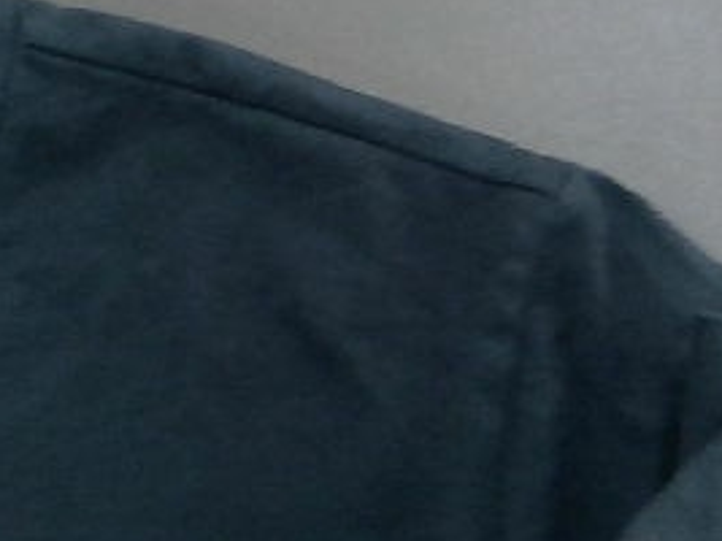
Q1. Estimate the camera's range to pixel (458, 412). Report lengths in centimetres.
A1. 25.2 centimetres from the camera.

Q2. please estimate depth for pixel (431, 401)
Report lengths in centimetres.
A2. The camera is 25.4 centimetres from pixel (431, 401).

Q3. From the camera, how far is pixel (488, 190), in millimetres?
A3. Roughly 262 millimetres.

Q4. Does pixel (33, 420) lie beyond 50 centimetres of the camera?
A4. No.

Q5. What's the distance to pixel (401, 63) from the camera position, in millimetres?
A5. Its depth is about 280 millimetres.

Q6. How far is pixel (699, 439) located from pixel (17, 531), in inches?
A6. Close to 5.5 inches.

